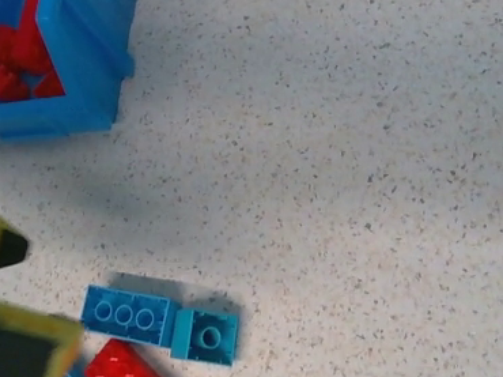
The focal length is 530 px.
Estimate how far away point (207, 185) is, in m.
0.383
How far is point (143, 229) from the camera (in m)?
0.393
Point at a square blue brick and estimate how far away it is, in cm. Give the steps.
Pixel: (204, 336)
Edges: (175, 332), (235, 341)
Span in pixels = sqrt((235 - 175)^2 + (341 - 332)^2) = 61 px
Actual span: about 3.8 cm
Distance from the camera = focal length * actual span / span in pixels = 530 * 3.8 / 61 = 33.0 cm
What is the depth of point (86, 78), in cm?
37.9
